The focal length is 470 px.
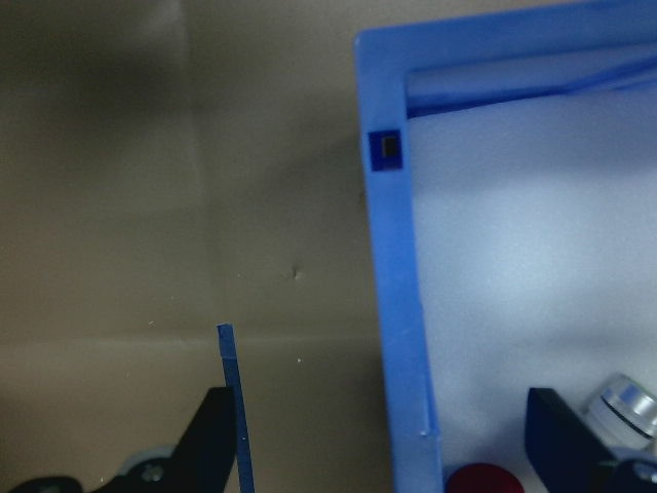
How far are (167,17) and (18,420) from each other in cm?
27.4

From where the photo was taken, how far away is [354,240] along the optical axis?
26.1cm

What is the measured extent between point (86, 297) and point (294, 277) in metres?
0.135

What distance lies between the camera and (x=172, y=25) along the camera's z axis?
0.254 meters

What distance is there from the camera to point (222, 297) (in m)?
0.280

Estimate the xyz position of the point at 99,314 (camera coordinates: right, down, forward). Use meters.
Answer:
(-0.146, 0.043, 0.297)

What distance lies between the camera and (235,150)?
263mm

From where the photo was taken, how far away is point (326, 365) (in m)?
0.277

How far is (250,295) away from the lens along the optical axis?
0.277m

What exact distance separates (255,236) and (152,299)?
78mm

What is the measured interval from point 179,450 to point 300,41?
20.7cm

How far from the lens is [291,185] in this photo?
0.861 feet

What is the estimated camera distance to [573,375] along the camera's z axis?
0.776 ft

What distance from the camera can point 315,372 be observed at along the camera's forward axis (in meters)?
0.279

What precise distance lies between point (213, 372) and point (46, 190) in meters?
0.148

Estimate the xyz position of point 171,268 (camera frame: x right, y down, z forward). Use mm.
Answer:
(-96, 13, 283)

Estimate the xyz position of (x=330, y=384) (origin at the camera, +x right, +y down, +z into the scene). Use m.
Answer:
(-0.002, 0.081, 0.279)

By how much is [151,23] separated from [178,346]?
185mm
